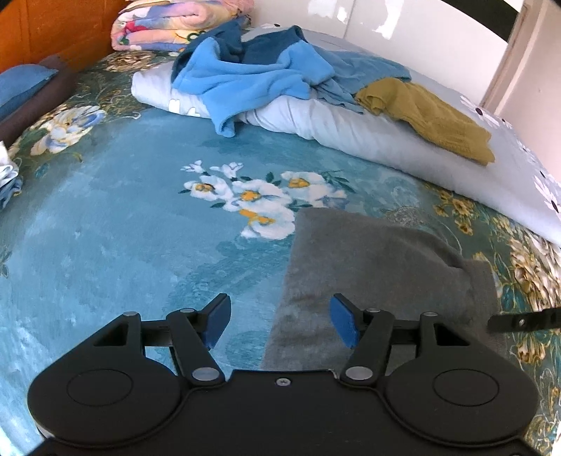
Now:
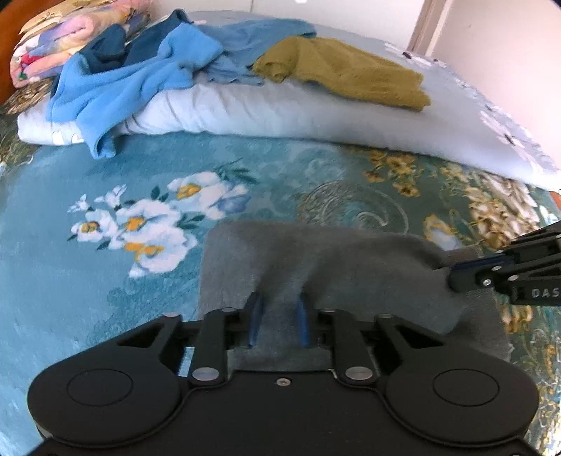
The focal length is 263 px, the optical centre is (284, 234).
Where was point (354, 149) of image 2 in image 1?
[428, 186]
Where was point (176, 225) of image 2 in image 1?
[287, 206]
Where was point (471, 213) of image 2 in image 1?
[511, 259]
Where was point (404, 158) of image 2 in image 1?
[465, 203]
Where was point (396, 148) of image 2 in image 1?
[461, 193]
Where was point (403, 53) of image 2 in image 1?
[476, 109]
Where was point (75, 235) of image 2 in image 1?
[188, 190]
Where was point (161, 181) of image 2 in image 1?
[275, 169]
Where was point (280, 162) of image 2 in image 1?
[372, 182]
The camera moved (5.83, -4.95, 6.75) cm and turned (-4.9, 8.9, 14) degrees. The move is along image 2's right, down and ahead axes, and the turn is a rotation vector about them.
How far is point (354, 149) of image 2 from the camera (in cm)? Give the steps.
Same point in image 1: (428, 186)
Lens distortion: too large to triangulate
Estimated depth ≈ 39.9 cm
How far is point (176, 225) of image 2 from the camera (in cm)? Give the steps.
Same point in image 1: (287, 206)
Lens distortion: too large to triangulate
Estimated depth ≈ 27.4 cm
